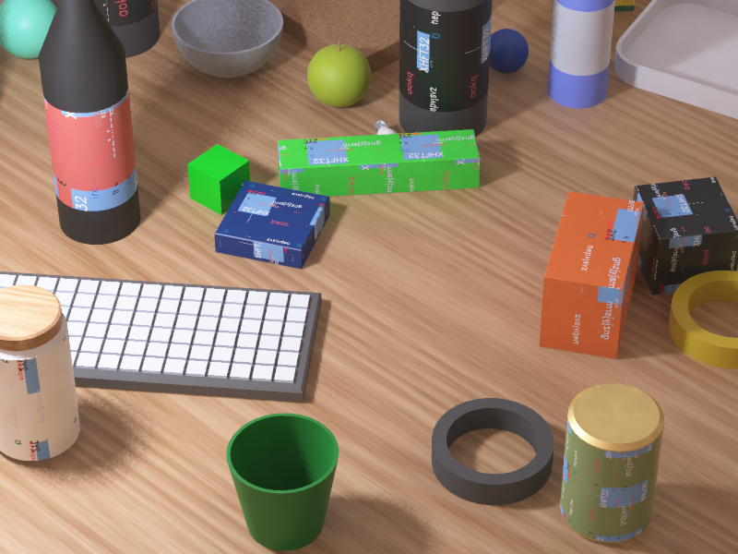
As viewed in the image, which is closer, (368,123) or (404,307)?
(404,307)

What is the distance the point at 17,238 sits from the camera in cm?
192.0

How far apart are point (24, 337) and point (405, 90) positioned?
0.554 meters

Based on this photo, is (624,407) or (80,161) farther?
(80,161)

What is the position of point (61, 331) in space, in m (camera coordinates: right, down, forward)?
(-0.245, 0.044, 1.639)

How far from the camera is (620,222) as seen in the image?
1807 millimetres

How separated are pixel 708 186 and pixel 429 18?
306 mm

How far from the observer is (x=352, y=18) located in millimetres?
2156

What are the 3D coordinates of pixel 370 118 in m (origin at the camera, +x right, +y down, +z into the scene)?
(0.001, -0.158, 2.062)

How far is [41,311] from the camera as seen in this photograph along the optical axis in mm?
1632

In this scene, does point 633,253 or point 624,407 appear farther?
point 633,253

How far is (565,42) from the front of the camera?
203.0 cm

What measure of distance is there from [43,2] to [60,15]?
1.117 ft

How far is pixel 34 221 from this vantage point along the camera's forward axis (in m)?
1.939

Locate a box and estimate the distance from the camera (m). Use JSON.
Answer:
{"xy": [590, 274], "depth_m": 1.754}

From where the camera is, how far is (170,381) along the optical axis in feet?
5.749

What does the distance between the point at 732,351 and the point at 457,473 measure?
0.283 meters

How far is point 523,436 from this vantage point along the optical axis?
5.633 ft
